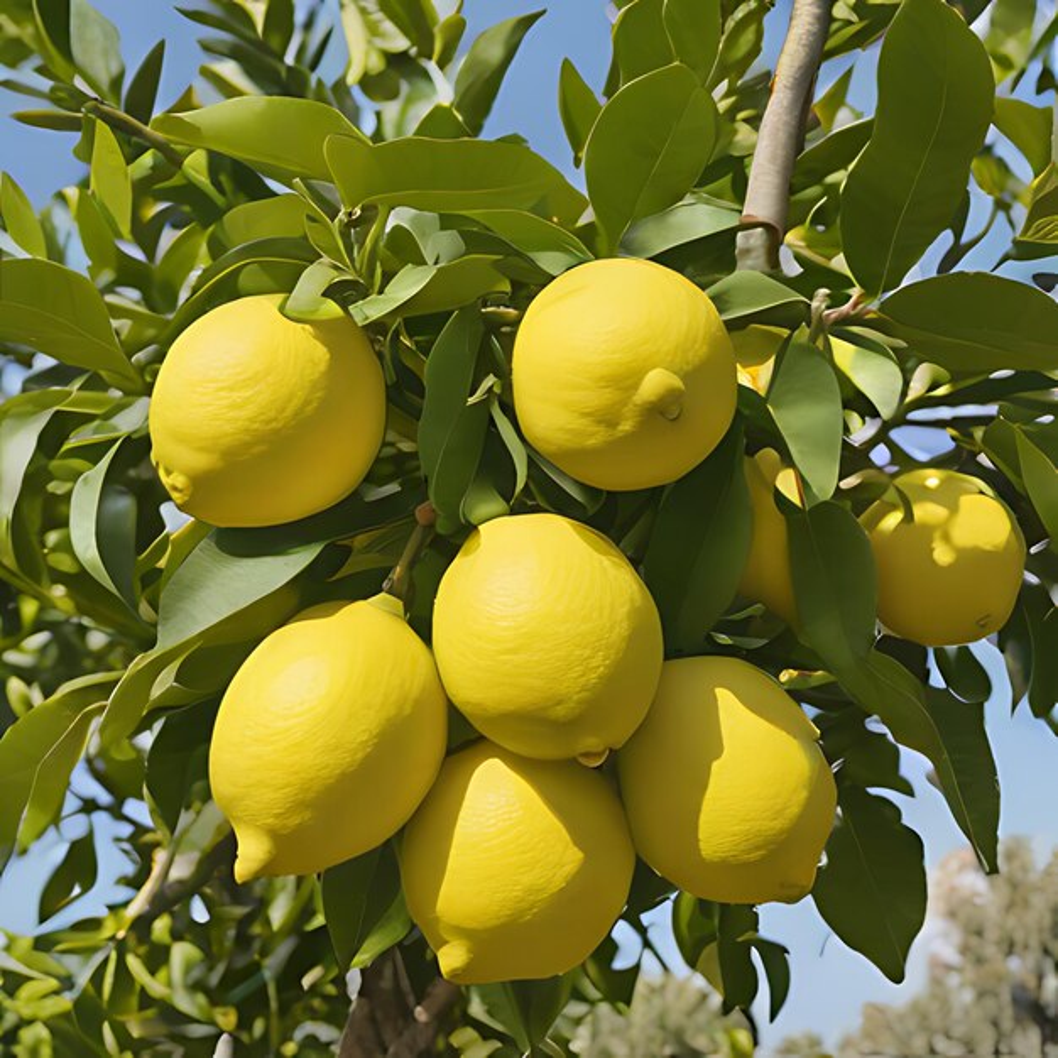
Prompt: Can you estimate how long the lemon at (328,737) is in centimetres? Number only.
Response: 9.0

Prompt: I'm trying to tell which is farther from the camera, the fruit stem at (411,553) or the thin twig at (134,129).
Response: thin twig

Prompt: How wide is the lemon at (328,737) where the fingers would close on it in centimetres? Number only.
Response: 6.3

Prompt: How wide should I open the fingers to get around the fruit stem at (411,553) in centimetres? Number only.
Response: 0.5

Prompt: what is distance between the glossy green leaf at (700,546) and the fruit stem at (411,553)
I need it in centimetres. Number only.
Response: 9.0

